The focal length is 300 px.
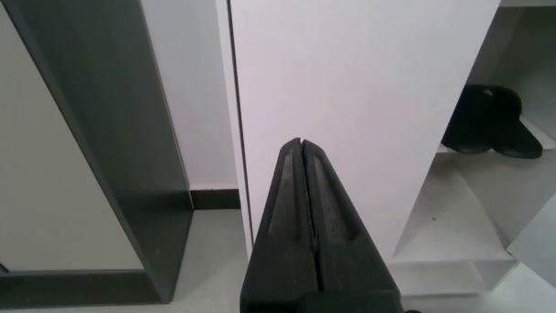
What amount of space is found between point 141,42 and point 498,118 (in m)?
0.569

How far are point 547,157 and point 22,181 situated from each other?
28.75 inches

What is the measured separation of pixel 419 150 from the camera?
36.6cm

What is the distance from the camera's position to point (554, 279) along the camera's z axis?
47.5 centimetres

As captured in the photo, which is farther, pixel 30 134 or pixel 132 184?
pixel 132 184

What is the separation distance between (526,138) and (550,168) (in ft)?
0.230

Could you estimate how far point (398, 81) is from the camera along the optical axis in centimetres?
30.9

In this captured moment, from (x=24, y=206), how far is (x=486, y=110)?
2.241 feet

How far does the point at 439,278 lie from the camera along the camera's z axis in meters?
0.617

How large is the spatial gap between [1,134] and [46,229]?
0.169 metres

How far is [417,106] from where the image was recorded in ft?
1.075

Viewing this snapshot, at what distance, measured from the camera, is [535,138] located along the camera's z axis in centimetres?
44.1

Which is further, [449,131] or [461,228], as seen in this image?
[461,228]

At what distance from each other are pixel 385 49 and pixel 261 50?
0.380ft

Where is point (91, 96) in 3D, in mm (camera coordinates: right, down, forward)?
(-219, -70, 359)

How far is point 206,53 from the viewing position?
552 mm

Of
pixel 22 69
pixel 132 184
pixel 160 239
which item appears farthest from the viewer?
pixel 160 239

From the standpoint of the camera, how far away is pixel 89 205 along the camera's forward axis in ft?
1.342

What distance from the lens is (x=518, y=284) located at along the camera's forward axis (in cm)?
63.2

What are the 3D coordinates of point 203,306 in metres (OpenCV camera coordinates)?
(-0.150, 0.298, 0.604)

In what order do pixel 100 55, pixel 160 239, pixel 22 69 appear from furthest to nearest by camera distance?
pixel 160 239, pixel 100 55, pixel 22 69

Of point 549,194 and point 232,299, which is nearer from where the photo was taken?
point 549,194

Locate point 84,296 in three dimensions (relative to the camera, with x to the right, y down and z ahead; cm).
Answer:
(-37.1, 26.9, 57.9)
